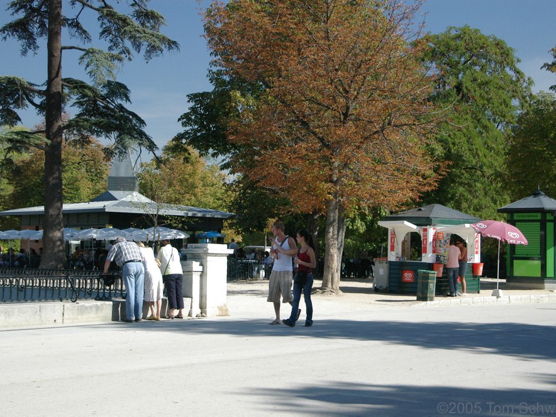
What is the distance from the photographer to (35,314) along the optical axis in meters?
12.9

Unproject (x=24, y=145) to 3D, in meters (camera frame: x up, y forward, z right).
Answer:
(2.23, 24.40, -8.97)

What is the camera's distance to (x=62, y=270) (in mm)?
15230

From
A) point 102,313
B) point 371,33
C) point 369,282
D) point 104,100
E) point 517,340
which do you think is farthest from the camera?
point 369,282

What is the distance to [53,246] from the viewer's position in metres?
26.1

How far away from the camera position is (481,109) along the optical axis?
137ft

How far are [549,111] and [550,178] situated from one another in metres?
4.94

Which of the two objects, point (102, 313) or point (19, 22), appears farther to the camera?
point (19, 22)

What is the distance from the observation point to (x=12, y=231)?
3929 centimetres

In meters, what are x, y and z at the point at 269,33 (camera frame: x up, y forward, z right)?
(5.95, 23.42, -0.29)

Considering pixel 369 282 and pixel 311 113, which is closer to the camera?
pixel 311 113

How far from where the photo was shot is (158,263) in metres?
14.1

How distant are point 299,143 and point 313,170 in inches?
44.0

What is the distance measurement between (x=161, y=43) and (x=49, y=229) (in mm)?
8324

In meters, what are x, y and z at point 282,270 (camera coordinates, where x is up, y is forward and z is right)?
(-1.20, 13.34, 0.09)

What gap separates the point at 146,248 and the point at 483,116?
32.0 meters

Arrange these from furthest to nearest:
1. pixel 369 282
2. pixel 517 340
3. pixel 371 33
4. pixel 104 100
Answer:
1. pixel 369 282
2. pixel 104 100
3. pixel 371 33
4. pixel 517 340

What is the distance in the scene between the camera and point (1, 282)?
14559 mm

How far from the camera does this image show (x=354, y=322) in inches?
573

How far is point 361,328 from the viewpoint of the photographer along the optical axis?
1330 centimetres

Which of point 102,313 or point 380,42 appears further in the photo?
point 380,42

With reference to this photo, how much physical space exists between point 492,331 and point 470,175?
27.4 meters

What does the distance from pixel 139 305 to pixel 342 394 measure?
763cm
